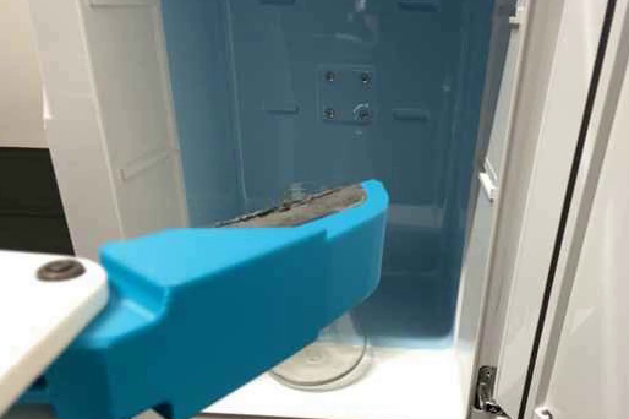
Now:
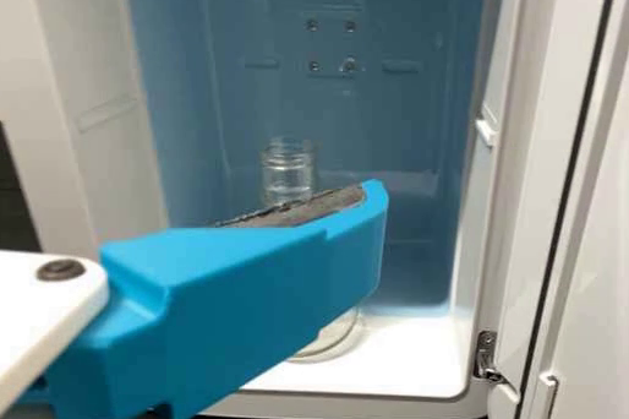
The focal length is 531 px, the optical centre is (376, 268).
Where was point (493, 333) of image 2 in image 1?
[493, 368]
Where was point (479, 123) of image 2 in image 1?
[481, 175]
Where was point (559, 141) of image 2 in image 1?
[552, 199]
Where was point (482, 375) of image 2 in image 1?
[482, 407]
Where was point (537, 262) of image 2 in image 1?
[533, 306]
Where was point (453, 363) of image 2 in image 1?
[455, 394]
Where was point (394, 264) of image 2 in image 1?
[401, 296]
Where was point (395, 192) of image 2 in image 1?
[403, 225]
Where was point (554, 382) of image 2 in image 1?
[549, 417]
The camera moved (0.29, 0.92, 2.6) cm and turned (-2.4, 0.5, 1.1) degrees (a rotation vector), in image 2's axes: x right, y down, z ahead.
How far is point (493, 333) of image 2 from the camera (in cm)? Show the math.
Match in image 1: (493, 368)
Lens distortion: small
Without the rotation = (493, 368) rotated by (2.4, -0.5, -1.1) degrees = (489, 343)
Parallax in y = 343 - 333 = 10 px
Pixels from centre = 343 - 268 = 75 px
Depth = (focal length * move down - pixels from centre * move ahead) / parallax = (531 * 0.92 - 75 * 2.6) / 10 = (488.52 - 195) / 10 = 293.52 / 10 = 29.4 cm
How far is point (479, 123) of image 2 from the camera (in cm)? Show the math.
Match in image 1: (481, 175)
Lens distortion: small
Without the rotation = (481, 175) rotated by (2.4, -0.5, -1.1) degrees = (475, 150)
Parallax in y = 150 - 123 = 27 px
Pixels from centre = 150 - 268 = -118 px
Depth = (focal length * move down - pixels from centre * move ahead) / parallax = (531 * 0.92 - (-118) * 2.6) / 27 = (488.52 - (-306.8)) / 27 = 795.32 / 27 = 29.5 cm
